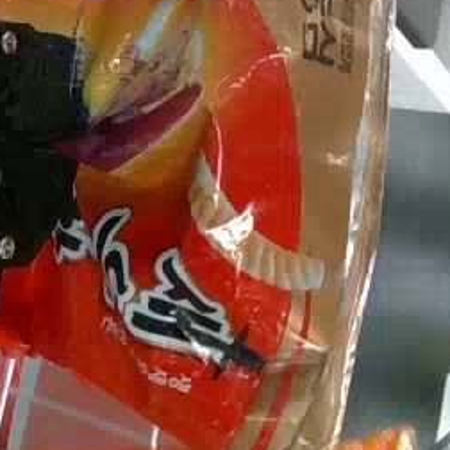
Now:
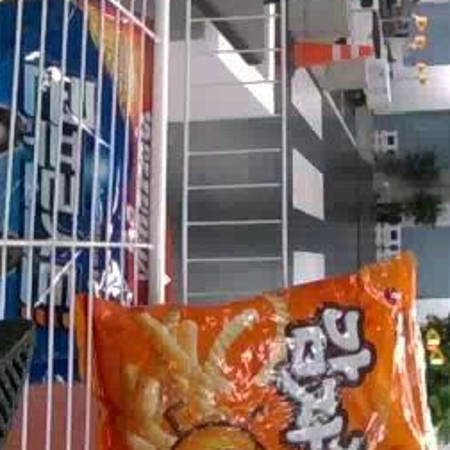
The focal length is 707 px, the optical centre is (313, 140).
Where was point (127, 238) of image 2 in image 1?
out of view
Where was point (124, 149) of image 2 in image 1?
out of view
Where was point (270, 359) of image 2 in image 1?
out of view
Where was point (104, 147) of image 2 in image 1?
out of view
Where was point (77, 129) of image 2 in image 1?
out of view
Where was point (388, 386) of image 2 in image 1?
out of view
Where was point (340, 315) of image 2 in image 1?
out of view
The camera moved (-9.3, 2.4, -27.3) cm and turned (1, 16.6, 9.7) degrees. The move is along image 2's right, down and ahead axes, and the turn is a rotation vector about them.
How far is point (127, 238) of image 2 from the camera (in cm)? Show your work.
In image 1: out of view, so can't triangulate
Estimated depth ≈ 50.9 cm
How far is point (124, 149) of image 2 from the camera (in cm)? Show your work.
In image 1: out of view, so can't triangulate
Estimated depth ≈ 51.3 cm
